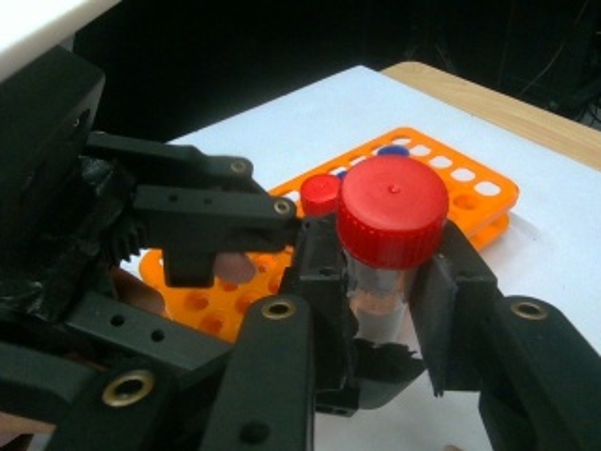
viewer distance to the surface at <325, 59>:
131 cm
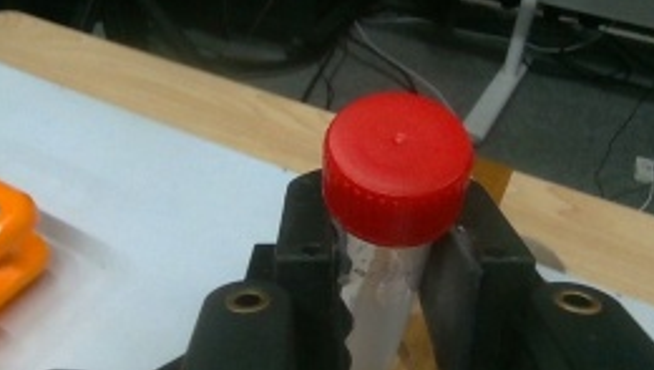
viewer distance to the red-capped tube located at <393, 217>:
7 cm
